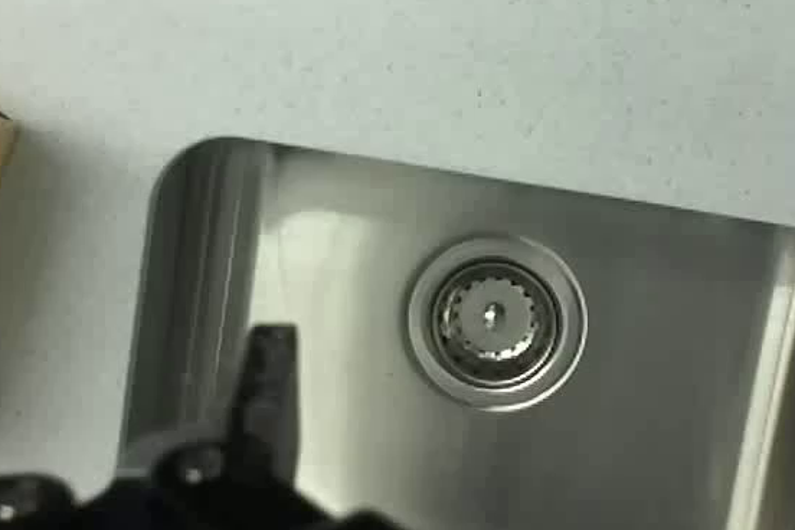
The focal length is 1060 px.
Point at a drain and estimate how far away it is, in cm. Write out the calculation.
Pixel: (494, 300)
Edge pixels: (409, 323), (584, 323)
Span in pixels = 584 − 409 = 175 px
True span ≈ 11.5 cm
Depth = focal length × true span / span in pixels = 1060 × 11.5 / 175 = 69.7 cm
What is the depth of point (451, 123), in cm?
53.4
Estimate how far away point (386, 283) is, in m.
0.709
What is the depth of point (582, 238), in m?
0.685
